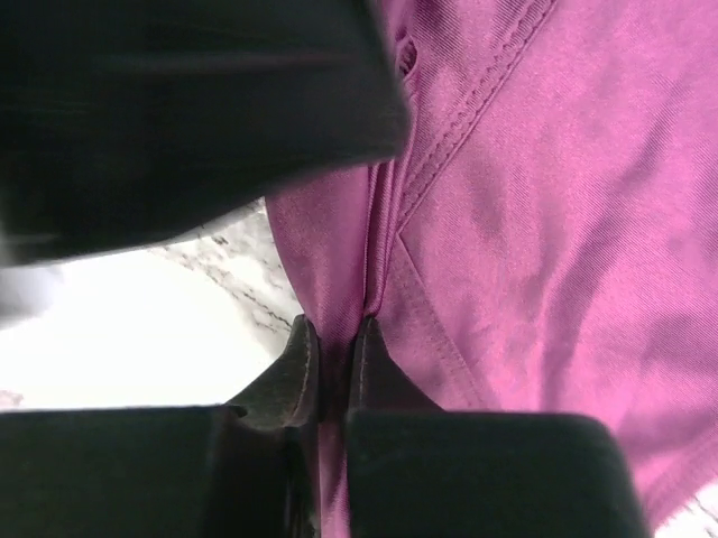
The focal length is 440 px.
I'm wondering how far pixel x=202, y=396 is from pixel x=368, y=222.
A: 1 inch B: 2 inches C: 7 inches D: 4 inches

D

From the camera's point of view, is pixel x=512, y=192 more than 9 inches away?
A: Yes B: No

B

Check whether the distance from the camera to pixel x=414, y=193 is below 7.2 inches.
A: No B: Yes

B

